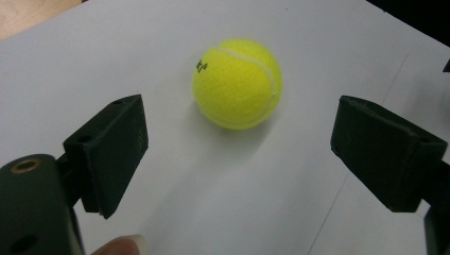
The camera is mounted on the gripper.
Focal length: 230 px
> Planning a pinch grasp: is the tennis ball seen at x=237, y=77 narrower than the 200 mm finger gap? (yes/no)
yes
